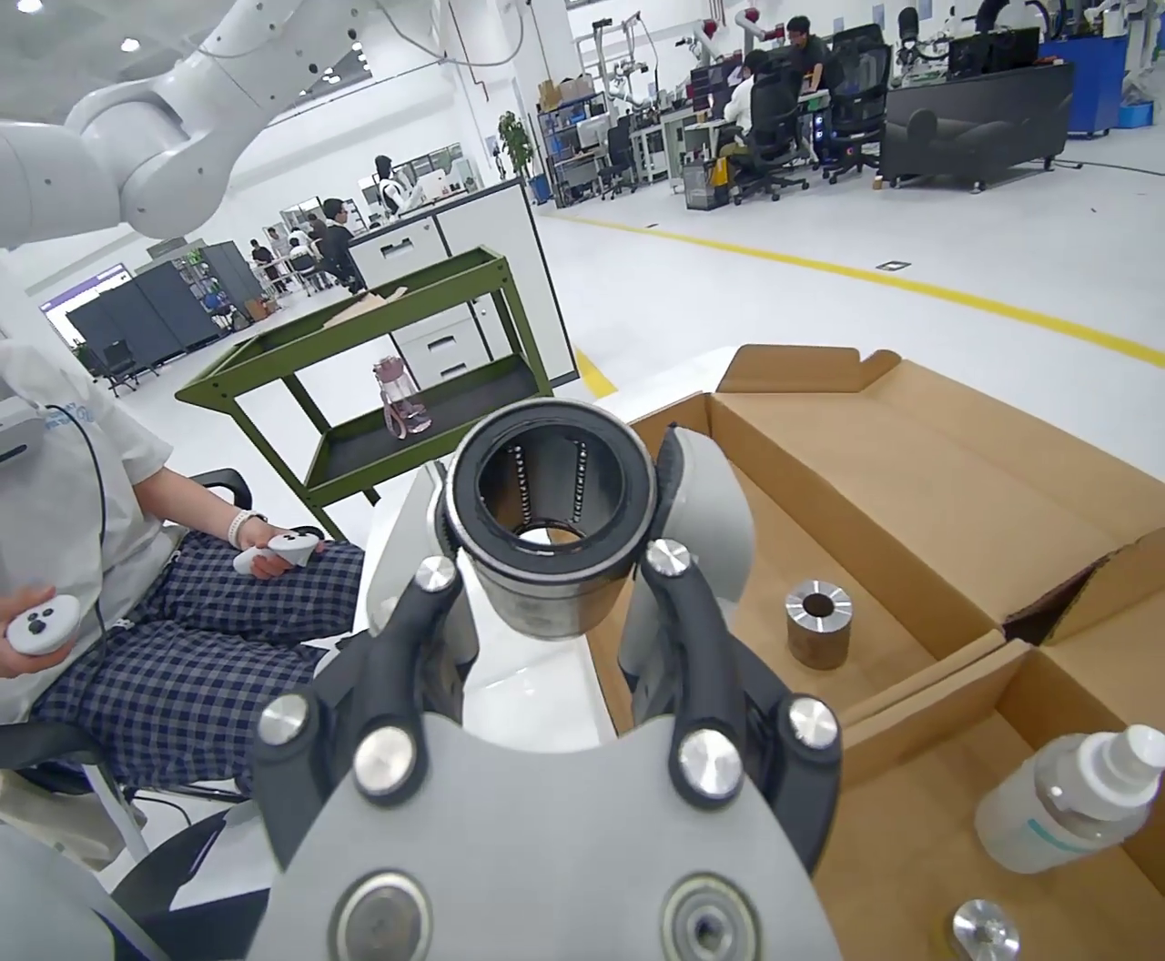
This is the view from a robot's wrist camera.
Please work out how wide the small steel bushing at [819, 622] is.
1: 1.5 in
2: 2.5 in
1: 1.5 in
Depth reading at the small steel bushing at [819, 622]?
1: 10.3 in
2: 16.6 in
1: 10.3 in
